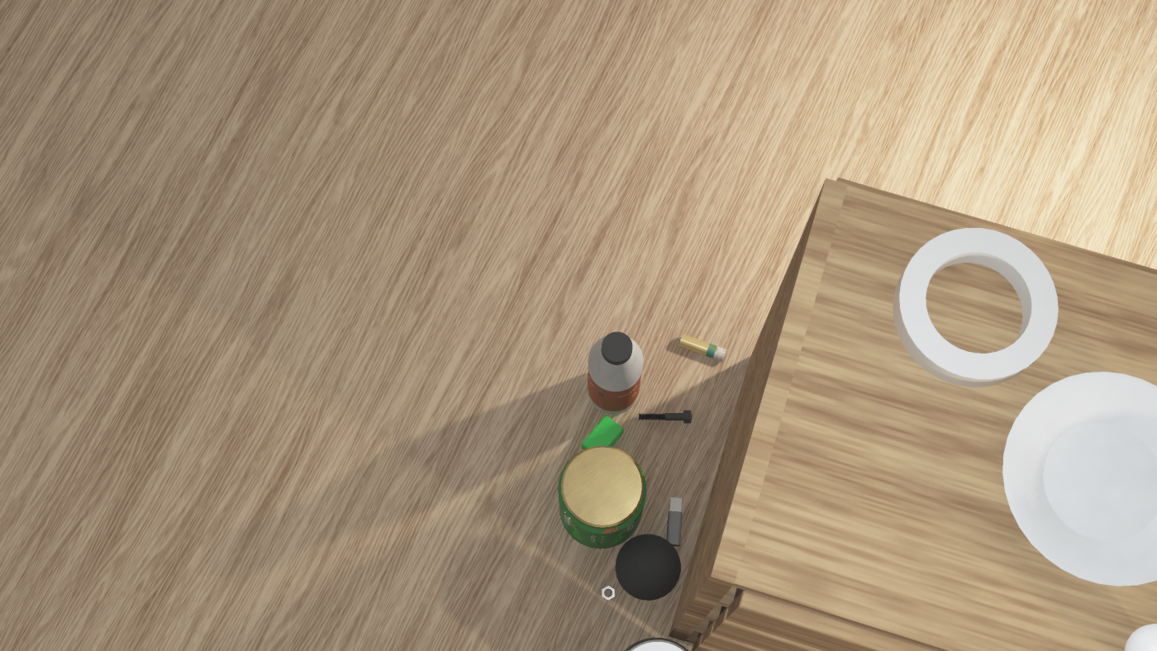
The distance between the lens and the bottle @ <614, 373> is 1.50 m.
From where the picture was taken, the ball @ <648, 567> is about 1.52 m away.
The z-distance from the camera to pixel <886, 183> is 1.71 m.
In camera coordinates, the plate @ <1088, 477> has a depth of 1.08 m.
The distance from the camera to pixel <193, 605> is 1.58 m.
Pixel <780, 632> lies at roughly 1.15 m from the camera.
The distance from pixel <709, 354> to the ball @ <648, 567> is 0.25 m.
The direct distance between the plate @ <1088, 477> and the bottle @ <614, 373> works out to 0.53 m.
